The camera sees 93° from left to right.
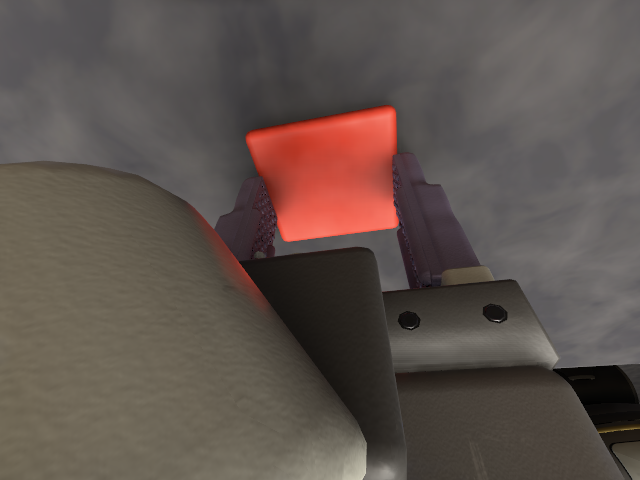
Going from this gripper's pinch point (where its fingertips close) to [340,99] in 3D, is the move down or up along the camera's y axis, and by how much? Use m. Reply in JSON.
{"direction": "up", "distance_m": 0.036}

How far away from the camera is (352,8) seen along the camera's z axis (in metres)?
0.113

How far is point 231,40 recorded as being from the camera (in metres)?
0.121

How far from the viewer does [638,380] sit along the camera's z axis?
6.794ft

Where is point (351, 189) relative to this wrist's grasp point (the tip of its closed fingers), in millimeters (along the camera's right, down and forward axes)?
(11, 0, 2)

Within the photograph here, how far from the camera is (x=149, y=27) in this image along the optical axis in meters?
0.119

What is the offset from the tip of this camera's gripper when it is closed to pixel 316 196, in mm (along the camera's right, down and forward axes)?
(-7, 3, 5)

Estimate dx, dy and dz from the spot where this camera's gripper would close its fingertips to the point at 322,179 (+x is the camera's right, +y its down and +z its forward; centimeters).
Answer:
(-0.4, -0.5, -0.2)

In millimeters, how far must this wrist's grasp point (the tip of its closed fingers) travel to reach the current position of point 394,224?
44

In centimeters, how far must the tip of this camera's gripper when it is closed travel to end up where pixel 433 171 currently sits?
5.5

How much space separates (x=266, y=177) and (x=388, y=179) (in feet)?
0.201

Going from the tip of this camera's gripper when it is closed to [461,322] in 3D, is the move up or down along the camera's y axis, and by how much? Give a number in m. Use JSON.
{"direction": "down", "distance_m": 0.043}

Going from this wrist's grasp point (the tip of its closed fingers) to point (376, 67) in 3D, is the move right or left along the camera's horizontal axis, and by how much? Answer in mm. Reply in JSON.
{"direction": "right", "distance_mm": 18}

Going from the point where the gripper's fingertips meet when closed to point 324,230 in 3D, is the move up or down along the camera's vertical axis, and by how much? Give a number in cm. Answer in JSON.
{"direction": "down", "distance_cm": 2.0}

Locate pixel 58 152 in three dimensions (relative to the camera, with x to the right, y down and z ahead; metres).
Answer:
(-0.133, -0.045, 0.156)

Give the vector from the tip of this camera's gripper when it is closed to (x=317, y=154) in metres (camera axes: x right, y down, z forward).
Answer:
(-0.006, -0.015, -0.011)

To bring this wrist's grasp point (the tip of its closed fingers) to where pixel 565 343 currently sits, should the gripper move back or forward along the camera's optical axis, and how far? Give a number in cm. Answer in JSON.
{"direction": "forward", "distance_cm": 11.6}

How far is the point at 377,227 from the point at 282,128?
0.075m

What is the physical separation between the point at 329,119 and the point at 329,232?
2.56 inches

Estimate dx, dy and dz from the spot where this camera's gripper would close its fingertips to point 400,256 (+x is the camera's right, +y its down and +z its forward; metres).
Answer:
(0.048, 0.037, 0.046)
